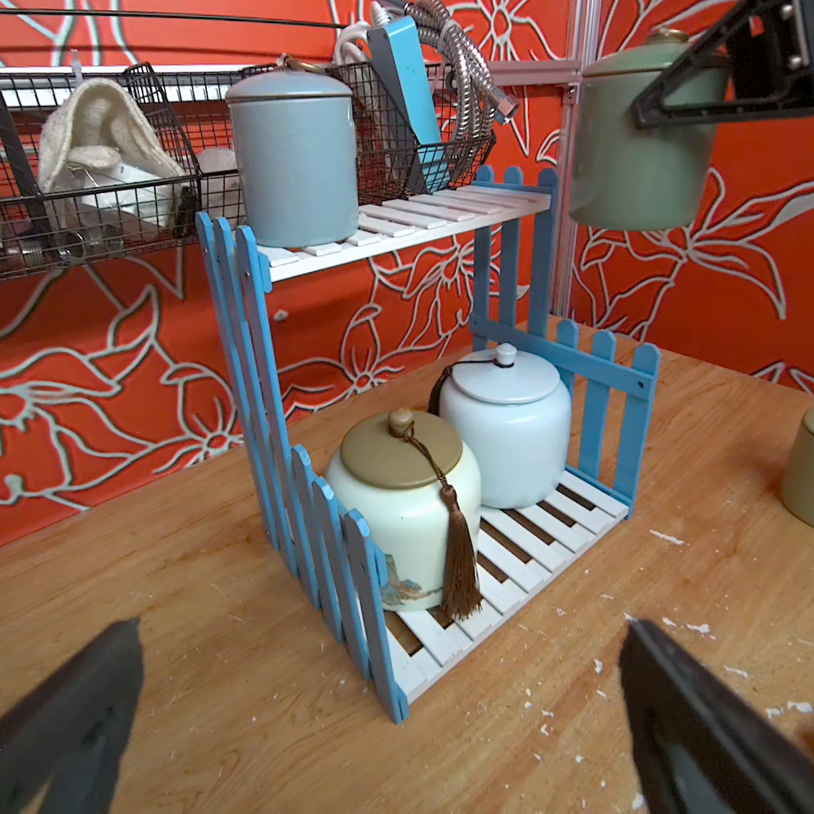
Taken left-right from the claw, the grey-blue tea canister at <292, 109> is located 47 mm to the left.
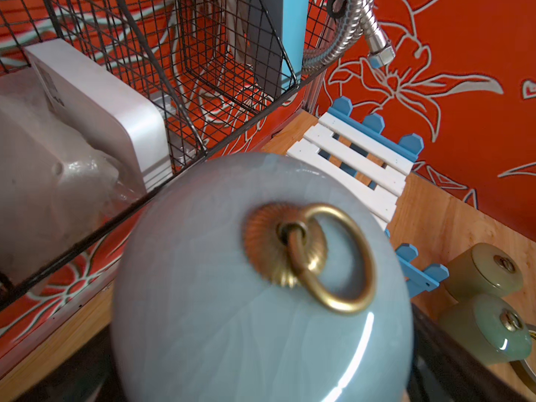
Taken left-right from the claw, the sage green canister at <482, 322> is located 302 mm to the right.
